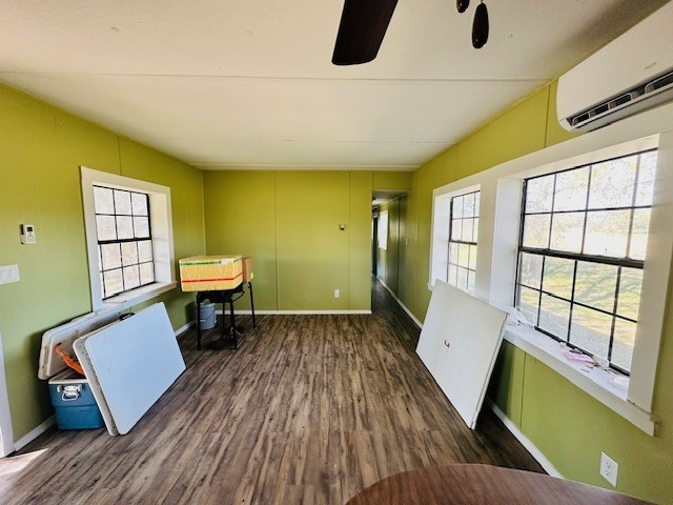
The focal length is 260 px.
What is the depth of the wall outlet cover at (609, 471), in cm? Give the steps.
Endpoints: (602, 451), (615, 487)
True span ≈ 18.2 cm
Apparent span = sqrt((615 - 602)^2 + (487 - 451)^2) = 38 px
Distance = focal length * true span / apparent span = 260 * 18.2 / 38 = 124.5 cm
